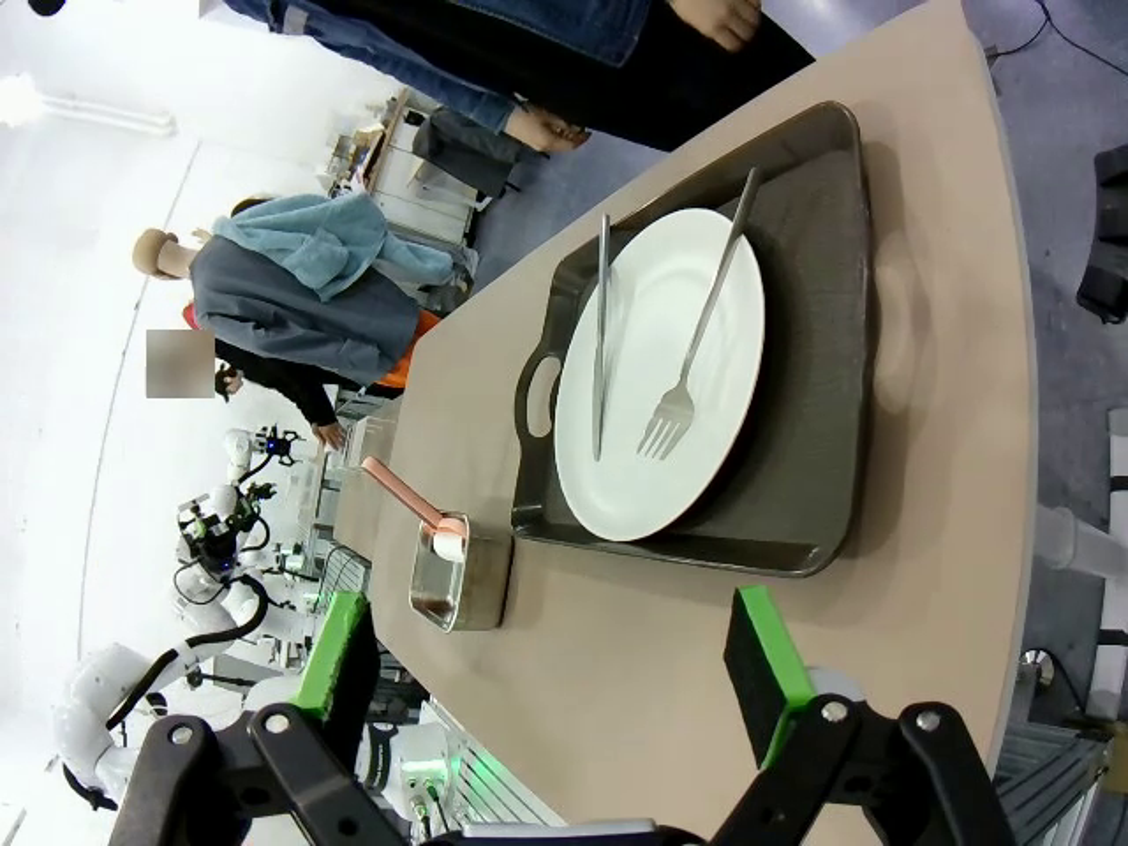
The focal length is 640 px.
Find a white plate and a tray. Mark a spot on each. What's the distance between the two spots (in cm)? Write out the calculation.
White plate: pixel (624, 494), depth ≈ 47.0 cm
Tray: pixel (772, 515), depth ≈ 35.9 cm
Gap across the image ≈ 7.7 cm
Depth gap = 47.0 − 35.9 = 11.1 cm
Straight-line distance = √(gap across the image² + depth gap²) = √(7.7² + 11.1²) = 13.5 cm
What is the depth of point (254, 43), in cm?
351.2
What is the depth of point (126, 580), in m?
3.440
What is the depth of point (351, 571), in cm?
234.2
